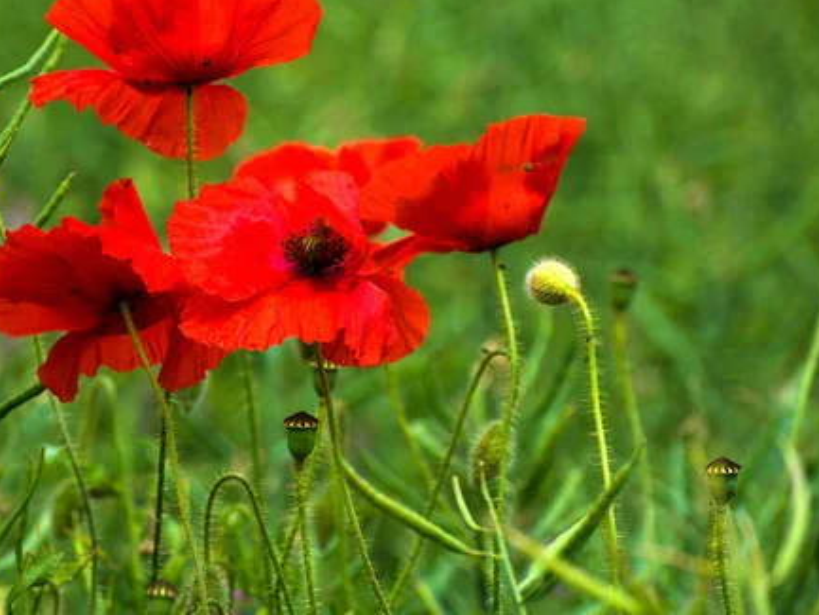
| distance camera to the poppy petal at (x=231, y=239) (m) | 0.573 |
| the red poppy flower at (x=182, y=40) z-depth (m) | 0.587 |
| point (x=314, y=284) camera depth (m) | 0.582 |
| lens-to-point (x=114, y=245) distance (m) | 0.555 |
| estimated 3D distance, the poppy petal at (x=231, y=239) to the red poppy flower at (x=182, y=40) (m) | 0.050 |
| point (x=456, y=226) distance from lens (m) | 0.586 |
